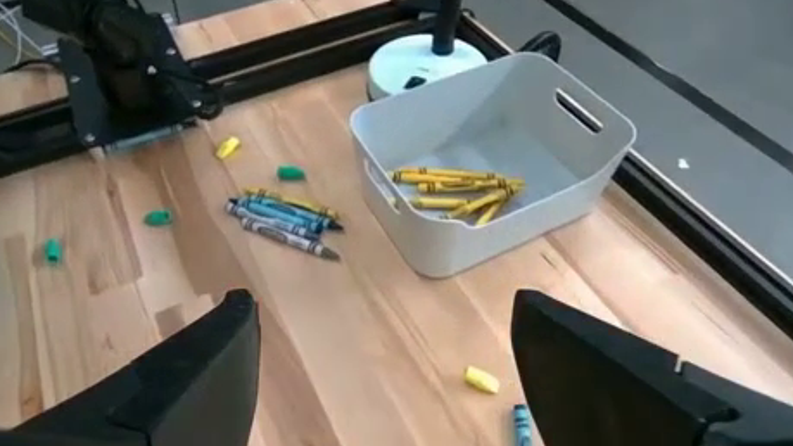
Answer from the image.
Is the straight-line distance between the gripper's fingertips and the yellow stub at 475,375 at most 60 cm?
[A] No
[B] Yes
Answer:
[B]
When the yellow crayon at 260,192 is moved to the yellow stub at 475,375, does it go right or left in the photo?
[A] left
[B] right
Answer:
[B]
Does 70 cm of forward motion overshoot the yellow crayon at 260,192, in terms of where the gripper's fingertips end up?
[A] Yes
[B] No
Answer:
[A]
